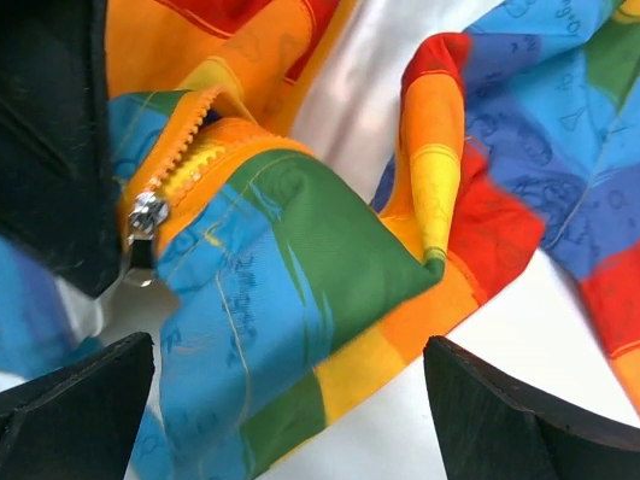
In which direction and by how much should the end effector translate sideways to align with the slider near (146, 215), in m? Something like 0.041 m to the left.
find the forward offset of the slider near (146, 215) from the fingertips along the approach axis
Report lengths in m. Roughly 0.024 m ahead of the tips.
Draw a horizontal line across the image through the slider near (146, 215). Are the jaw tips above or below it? In the image, the jaw tips are below the slider near (146, 215).
